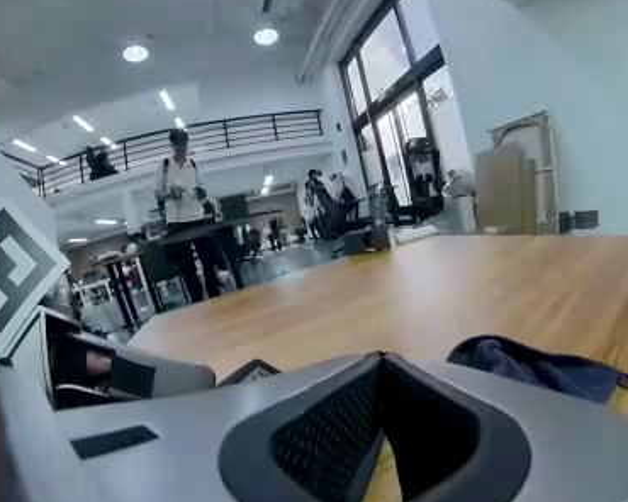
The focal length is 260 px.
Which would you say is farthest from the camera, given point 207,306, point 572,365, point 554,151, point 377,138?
point 377,138

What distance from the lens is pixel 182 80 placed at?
5344mm

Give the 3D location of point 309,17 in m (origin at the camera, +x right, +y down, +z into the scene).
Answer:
(-0.410, -5.113, 4.538)

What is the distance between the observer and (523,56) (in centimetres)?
153.9

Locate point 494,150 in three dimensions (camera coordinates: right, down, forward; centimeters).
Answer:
(188.8, -109.4, 216.0)

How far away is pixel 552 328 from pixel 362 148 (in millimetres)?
6073

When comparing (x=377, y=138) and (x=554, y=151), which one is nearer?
(x=554, y=151)

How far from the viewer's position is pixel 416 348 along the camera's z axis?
266mm

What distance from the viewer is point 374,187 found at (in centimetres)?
548.6

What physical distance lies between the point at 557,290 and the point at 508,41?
3.022 metres

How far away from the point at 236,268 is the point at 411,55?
419.5cm

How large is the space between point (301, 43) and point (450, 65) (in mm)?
4544

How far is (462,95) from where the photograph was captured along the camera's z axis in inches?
94.67

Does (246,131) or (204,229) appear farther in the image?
(246,131)

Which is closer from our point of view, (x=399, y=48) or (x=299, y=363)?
(x=299, y=363)

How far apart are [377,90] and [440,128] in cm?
194.9

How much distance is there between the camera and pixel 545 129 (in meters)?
1.578

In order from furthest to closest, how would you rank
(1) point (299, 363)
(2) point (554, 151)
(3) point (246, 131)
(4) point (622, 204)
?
(3) point (246, 131), (2) point (554, 151), (4) point (622, 204), (1) point (299, 363)

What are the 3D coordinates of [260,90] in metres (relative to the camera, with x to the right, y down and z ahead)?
(-1.522, -3.976, 5.962)

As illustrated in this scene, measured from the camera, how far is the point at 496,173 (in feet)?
7.052

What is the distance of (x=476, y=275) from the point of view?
1.328ft

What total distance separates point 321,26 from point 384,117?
2.487m

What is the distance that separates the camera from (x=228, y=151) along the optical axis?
597.6 centimetres
